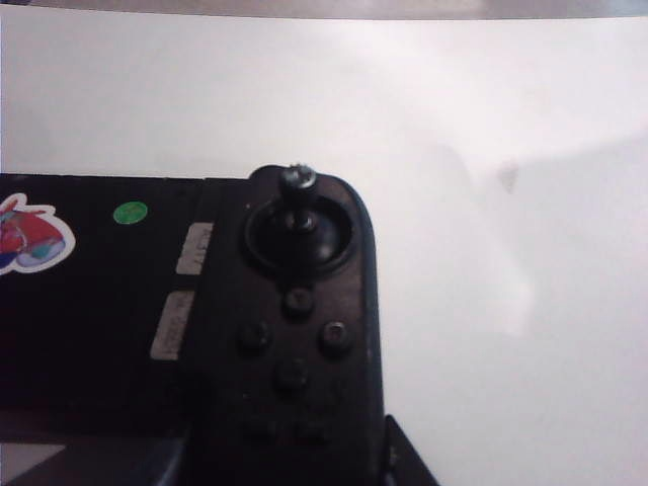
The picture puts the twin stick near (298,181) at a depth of 10.6 cm.
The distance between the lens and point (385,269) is 16.0 cm.
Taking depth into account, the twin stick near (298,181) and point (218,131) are 10.8 cm apart.
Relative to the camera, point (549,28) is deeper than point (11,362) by 13.2 cm.
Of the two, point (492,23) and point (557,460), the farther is point (492,23).
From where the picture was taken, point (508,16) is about 24.9 cm away.
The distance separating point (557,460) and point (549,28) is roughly 21.3 cm.
